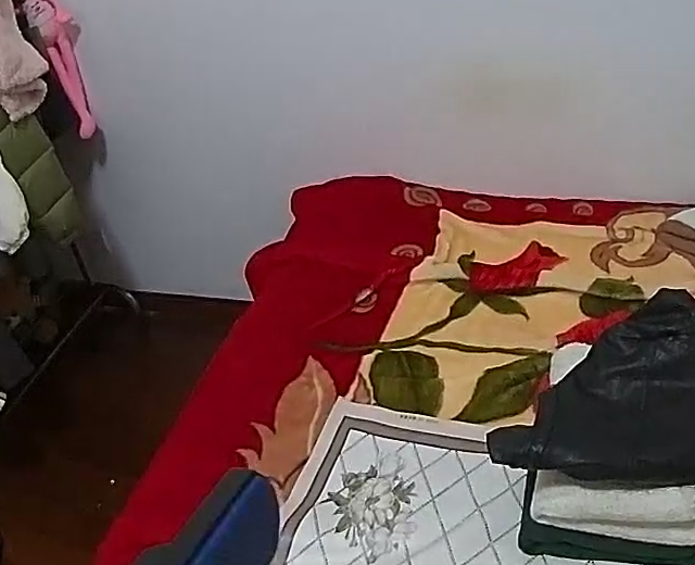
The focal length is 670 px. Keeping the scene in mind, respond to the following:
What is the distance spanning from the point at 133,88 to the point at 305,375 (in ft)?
3.223

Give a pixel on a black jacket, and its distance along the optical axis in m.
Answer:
(654, 399), 0.694 m

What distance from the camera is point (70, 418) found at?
174.1 centimetres

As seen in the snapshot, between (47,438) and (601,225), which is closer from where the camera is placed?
(601,225)

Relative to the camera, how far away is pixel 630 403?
703 millimetres

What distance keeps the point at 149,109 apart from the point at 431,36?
0.791 meters

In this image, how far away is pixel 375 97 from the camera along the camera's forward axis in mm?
1402

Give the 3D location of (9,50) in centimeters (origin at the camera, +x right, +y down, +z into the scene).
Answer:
(-82.6, -50.5, 132.3)

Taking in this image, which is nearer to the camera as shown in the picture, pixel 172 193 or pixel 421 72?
pixel 421 72

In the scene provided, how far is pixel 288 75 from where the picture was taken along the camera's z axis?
1448mm

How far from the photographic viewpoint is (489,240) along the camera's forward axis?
4.345ft

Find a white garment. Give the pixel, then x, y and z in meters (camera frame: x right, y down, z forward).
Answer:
(641, 506), at (0.311, 0.253, 0.644)

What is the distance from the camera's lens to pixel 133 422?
168.2 centimetres

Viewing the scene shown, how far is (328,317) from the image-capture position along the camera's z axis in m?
1.199

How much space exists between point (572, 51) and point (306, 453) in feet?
2.921

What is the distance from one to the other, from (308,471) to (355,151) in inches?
31.41

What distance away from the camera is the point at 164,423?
1.658 metres

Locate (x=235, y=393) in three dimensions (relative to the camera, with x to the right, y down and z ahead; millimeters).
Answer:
(-191, 179, 1069)
